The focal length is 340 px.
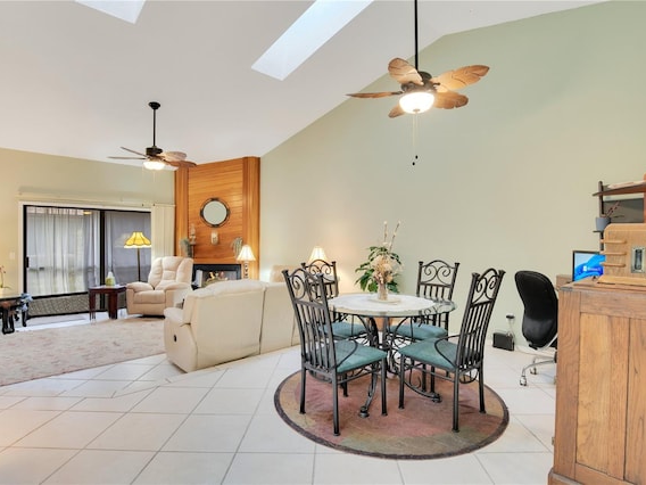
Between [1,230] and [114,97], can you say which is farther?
[1,230]

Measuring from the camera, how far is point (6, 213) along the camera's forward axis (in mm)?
5768

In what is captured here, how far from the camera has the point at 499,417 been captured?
2398 millimetres

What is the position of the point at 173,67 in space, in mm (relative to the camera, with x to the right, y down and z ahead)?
(-1828, -2134, 4139)

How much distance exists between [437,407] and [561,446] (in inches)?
43.8

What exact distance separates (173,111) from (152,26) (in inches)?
69.7

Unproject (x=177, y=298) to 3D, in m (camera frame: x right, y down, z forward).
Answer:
(-2.60, 1.01, 6.06)

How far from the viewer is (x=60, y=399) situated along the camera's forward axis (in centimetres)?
267

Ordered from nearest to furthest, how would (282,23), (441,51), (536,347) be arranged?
(536,347), (282,23), (441,51)

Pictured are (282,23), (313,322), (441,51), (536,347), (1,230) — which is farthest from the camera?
(1,230)

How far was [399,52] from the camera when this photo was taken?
4.66 metres

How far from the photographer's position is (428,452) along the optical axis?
200cm

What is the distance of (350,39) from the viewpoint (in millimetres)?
4225

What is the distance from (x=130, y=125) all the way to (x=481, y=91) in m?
5.19

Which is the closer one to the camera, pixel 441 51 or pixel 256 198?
pixel 441 51

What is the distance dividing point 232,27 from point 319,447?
4033 mm

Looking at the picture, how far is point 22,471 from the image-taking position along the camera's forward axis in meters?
1.81

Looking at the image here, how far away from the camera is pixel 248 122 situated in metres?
5.78

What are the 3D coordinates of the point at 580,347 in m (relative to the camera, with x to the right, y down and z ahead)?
(1.13, 0.46, 1.48)

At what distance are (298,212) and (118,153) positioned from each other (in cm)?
357

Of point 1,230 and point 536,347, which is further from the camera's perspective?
point 1,230

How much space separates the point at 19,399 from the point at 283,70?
4494 millimetres

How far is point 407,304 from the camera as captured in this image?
2.75m
